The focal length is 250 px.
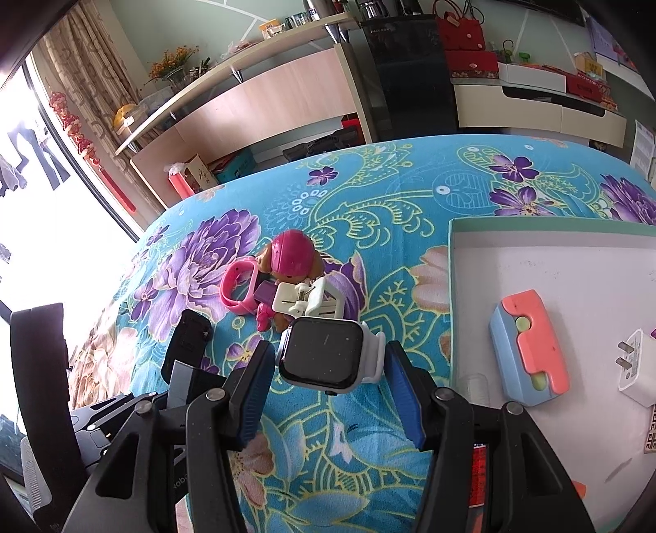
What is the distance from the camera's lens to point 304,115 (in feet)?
3.808

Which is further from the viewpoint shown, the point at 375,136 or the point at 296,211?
the point at 375,136

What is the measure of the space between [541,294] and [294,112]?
1.429m

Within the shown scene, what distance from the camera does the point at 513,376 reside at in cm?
10.0

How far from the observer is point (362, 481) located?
110 millimetres

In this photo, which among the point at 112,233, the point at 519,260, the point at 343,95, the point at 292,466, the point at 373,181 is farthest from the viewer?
the point at 112,233

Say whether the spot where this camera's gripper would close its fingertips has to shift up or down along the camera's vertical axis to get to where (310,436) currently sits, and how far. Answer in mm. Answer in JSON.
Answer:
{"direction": "down", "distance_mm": 62}

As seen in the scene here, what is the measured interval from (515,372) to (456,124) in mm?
1233

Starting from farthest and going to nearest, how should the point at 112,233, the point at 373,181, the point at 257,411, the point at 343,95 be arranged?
1. the point at 112,233
2. the point at 343,95
3. the point at 373,181
4. the point at 257,411

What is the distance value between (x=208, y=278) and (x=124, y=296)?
0.215 metres

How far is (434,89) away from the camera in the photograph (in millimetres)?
787

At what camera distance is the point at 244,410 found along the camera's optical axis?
2.89 inches

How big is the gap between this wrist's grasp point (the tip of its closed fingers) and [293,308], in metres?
0.039

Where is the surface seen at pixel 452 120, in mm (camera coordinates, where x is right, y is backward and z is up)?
(586, -888, 753)

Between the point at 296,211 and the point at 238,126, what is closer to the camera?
the point at 296,211

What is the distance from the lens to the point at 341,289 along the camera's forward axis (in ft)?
0.669

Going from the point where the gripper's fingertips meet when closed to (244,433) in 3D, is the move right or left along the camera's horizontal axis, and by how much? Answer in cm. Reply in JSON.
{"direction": "left", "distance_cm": 2.8}

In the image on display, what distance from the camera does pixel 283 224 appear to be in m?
0.278

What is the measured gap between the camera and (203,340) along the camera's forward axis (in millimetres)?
209

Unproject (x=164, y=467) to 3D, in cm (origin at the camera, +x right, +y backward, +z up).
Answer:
(-5.0, -4.9, -5.7)

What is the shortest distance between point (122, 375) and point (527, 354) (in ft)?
1.308

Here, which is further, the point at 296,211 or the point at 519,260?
the point at 296,211

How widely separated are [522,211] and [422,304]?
0.478 ft

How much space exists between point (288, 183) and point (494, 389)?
1.096 ft

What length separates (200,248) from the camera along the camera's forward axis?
321 mm

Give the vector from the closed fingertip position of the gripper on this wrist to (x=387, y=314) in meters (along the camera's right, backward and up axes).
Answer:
(0.042, -0.047, 0.013)

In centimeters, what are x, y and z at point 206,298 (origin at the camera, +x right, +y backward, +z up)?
(-13.1, -25.2, -1.8)
